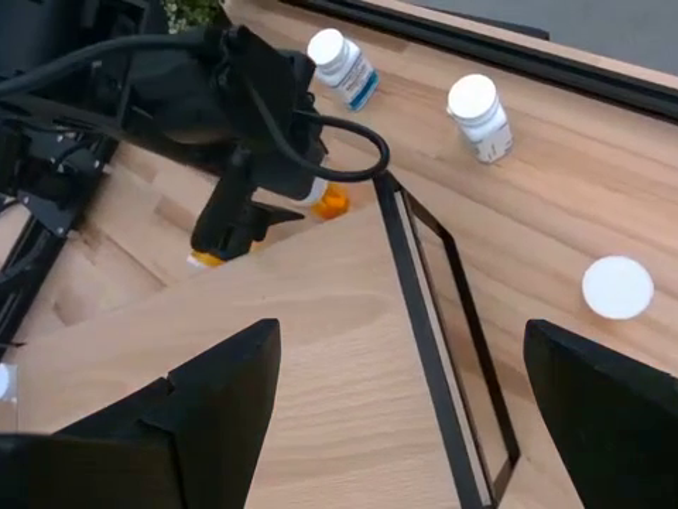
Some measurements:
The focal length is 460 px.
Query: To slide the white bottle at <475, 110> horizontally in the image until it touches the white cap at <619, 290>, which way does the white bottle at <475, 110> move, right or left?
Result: Right
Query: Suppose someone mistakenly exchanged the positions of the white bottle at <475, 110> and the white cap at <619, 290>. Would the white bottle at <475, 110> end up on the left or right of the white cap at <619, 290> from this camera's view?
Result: Right
